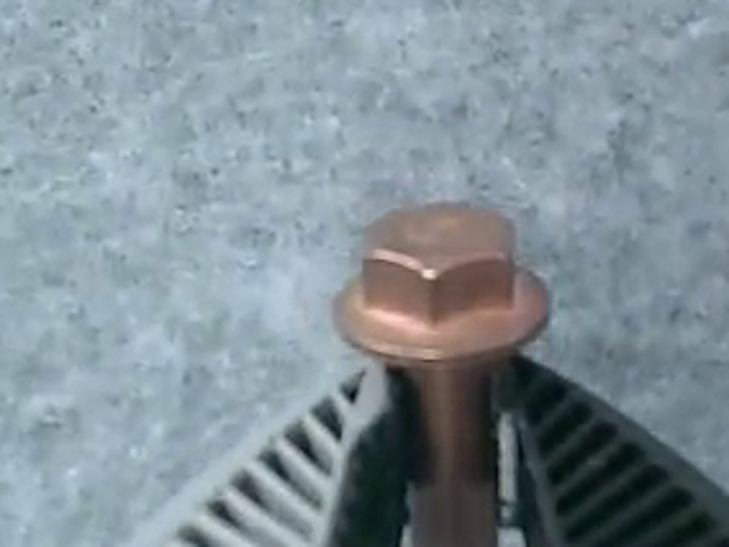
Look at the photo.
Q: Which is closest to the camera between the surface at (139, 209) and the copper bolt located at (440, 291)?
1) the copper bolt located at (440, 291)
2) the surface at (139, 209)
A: 1
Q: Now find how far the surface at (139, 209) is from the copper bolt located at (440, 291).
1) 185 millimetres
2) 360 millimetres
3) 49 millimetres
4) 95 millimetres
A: 4
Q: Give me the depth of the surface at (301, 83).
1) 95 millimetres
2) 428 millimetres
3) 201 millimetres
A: 3
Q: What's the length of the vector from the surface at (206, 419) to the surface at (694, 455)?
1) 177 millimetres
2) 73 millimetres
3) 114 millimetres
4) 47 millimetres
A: 2
